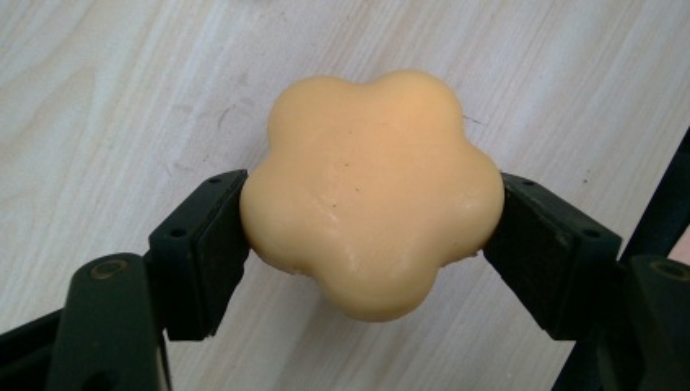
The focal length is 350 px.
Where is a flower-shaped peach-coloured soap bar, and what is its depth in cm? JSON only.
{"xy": [371, 201], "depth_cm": 7.6}
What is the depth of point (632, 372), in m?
0.06
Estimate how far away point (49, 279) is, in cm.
14.4
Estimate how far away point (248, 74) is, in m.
0.15
